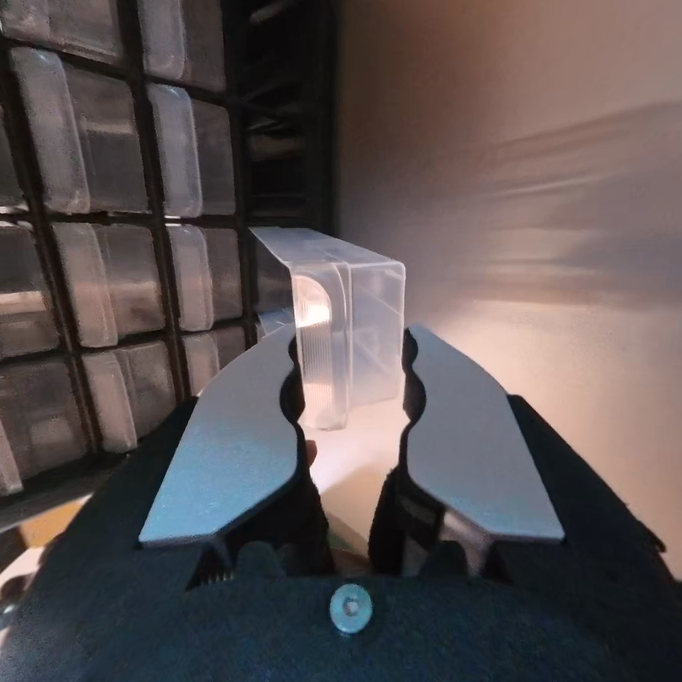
how far past point (546, 607) is point (501, 360), depth-wise
13.8 centimeters

Check which of point (333, 48) and point (534, 107) is farther from the camera.
point (333, 48)

What's the camera's distance to point (12, 186)?
15.3 centimeters

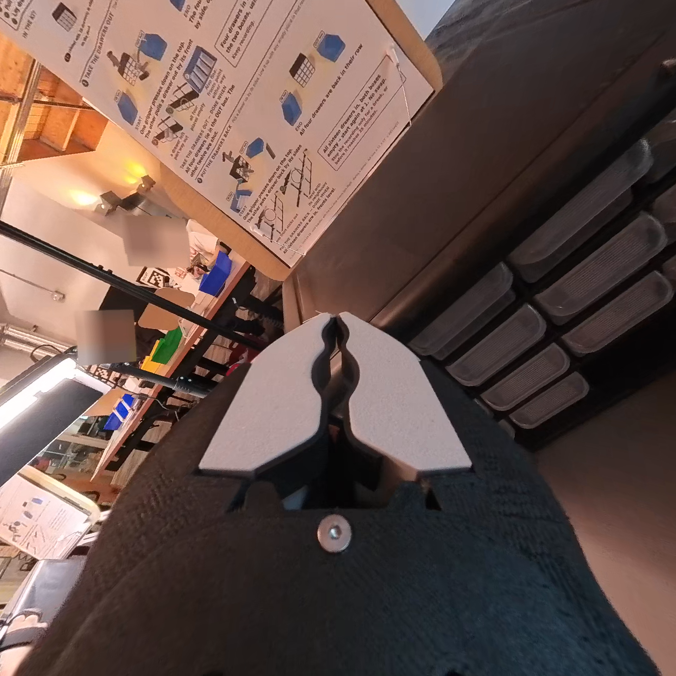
how far past point (628, 264) is point (450, 36), depth-wise
276.8 centimeters

Check which of point (33, 569) and point (637, 76) is farther from the camera.
point (33, 569)

What's the camera's distance to point (516, 40)?
15.8 centimeters

